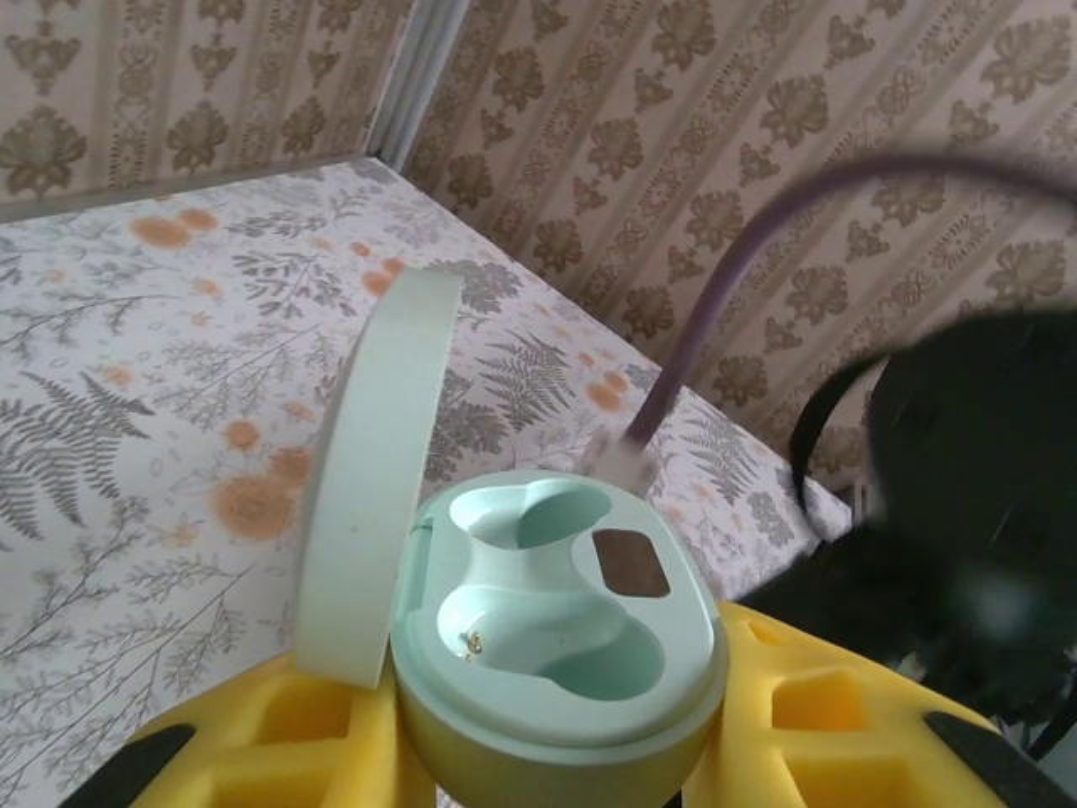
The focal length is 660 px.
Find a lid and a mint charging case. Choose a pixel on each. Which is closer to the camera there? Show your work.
Lid: pixel (360, 504), depth ≈ 6.0 cm
Mint charging case: pixel (544, 610), depth ≈ 8.0 cm
Compare the depths: 6.0 < 8.0
Answer: lid
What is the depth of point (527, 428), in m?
0.564
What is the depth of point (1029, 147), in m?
0.608
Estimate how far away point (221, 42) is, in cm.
54.9
